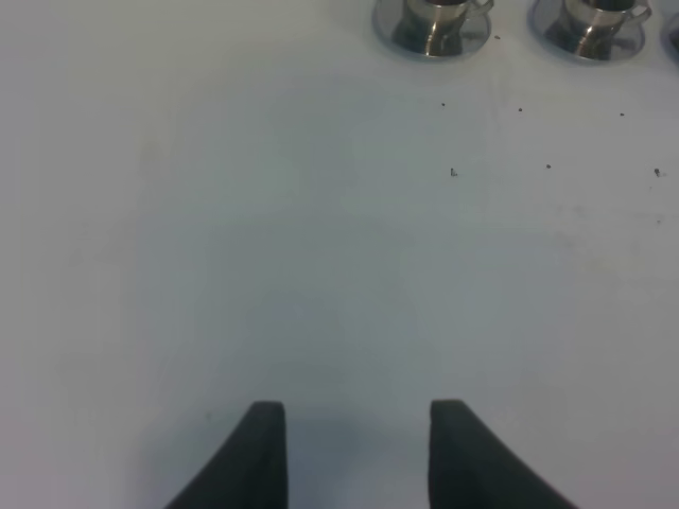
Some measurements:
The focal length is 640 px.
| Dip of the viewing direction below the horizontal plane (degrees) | 56° |
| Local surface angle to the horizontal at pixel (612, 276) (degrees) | 0° |
